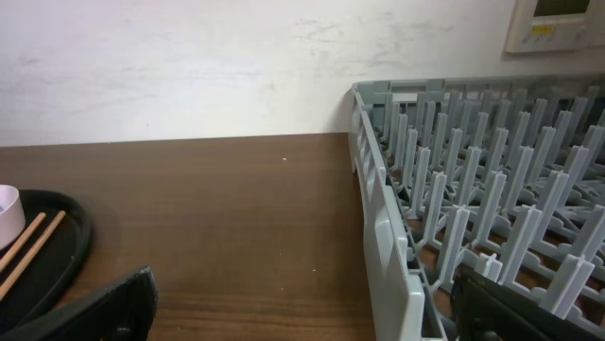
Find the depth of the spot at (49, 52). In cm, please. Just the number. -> 56.2
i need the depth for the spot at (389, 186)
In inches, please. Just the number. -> 9.8
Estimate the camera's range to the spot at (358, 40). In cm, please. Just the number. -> 52.9
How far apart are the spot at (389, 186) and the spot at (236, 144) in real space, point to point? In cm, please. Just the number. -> 40.2
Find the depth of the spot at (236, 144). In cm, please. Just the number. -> 59.4
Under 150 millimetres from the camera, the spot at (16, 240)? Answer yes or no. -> no
